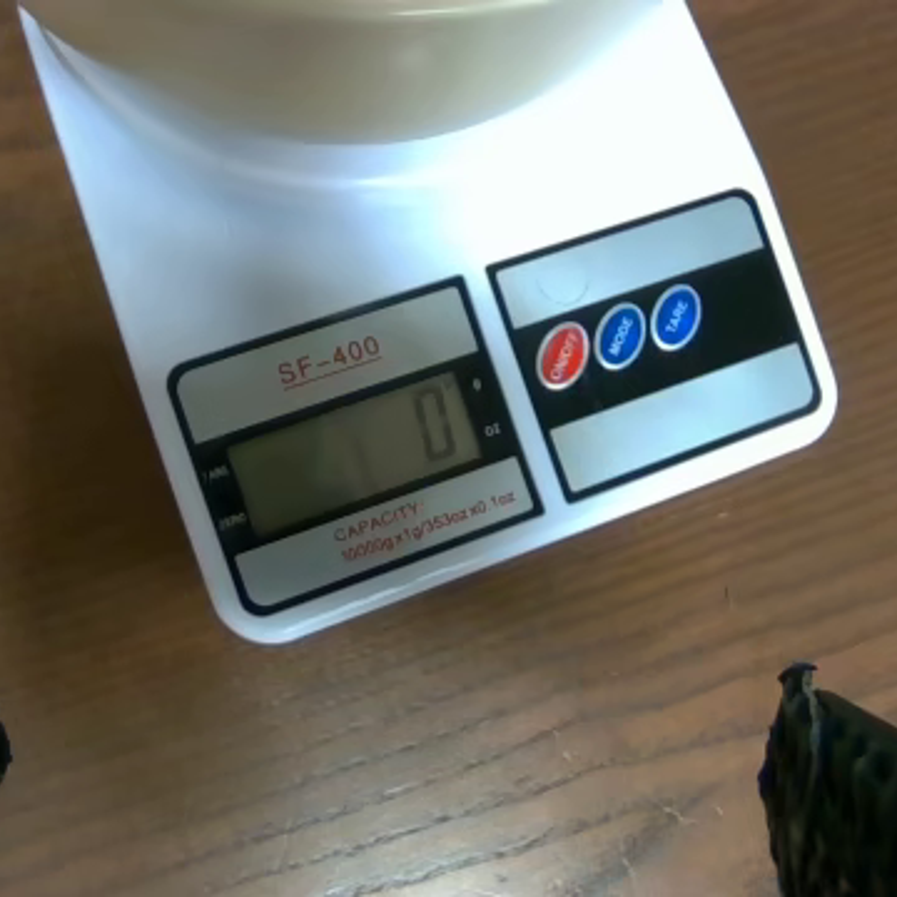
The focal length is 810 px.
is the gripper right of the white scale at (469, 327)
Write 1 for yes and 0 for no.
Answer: 0
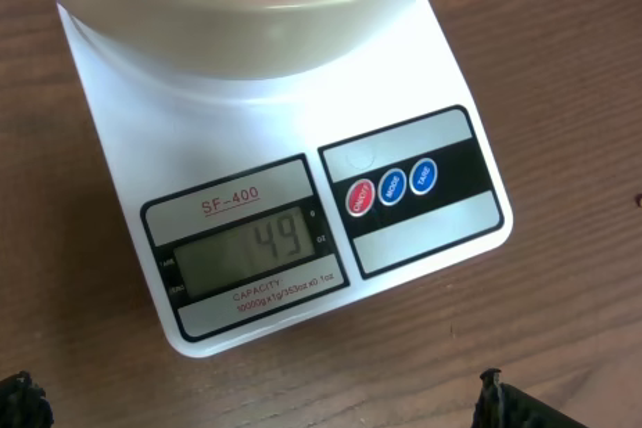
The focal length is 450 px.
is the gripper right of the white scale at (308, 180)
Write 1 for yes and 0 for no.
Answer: 0
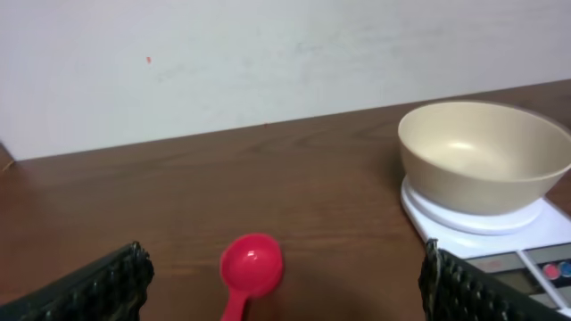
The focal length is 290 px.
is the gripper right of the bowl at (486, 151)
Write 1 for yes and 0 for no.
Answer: 0
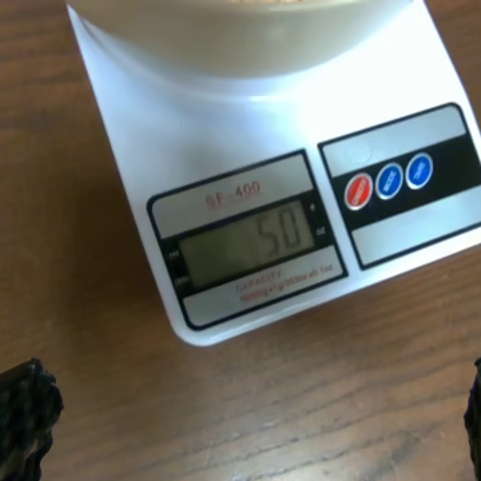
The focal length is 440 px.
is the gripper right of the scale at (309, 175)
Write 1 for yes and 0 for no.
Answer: 0
